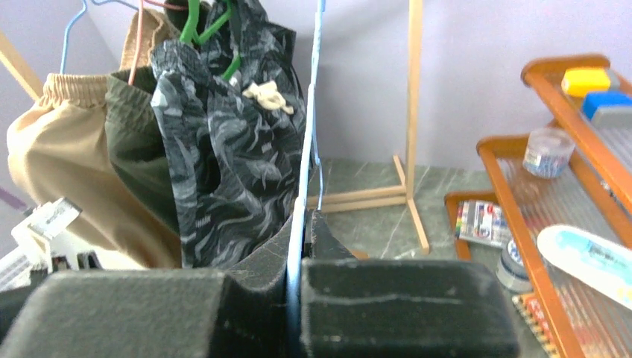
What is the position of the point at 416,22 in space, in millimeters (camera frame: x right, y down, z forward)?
(133, -218, 453)

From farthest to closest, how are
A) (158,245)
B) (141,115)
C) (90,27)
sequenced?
(90,27), (158,245), (141,115)

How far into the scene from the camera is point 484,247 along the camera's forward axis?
578 millimetres

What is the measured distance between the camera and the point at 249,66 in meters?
0.514

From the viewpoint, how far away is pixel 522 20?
54.5 cm

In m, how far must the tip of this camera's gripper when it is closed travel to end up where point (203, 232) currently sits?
0.291

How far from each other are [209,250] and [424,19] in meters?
0.535

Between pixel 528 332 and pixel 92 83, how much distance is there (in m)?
0.692

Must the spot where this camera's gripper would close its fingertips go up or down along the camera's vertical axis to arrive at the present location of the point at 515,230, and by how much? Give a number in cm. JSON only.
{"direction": "down", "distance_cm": 5.3}

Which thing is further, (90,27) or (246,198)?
(90,27)

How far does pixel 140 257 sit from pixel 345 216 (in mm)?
392

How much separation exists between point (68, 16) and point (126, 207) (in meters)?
0.572

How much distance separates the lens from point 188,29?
0.365 meters

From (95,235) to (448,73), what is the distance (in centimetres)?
66.7

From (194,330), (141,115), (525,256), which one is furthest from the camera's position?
(525,256)

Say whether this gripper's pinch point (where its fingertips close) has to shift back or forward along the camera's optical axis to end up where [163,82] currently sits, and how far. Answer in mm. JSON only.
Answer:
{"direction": "forward", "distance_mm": 166}

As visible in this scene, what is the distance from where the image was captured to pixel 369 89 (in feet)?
2.316

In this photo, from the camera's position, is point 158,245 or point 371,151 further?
point 371,151

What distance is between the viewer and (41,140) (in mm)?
360

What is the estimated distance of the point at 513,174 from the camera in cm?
54.8

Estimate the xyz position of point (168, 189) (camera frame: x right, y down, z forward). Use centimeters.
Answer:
(-18.8, 1.5, 39.7)

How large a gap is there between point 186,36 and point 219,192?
7.06 inches

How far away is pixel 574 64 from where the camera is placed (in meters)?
0.447

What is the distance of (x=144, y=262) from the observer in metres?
0.531

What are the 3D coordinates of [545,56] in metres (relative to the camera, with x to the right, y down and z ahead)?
(0.398, -0.215, 0.569)

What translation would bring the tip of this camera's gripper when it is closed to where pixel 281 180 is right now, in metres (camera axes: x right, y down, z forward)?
(-0.058, -0.014, 0.363)

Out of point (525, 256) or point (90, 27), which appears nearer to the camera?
point (525, 256)
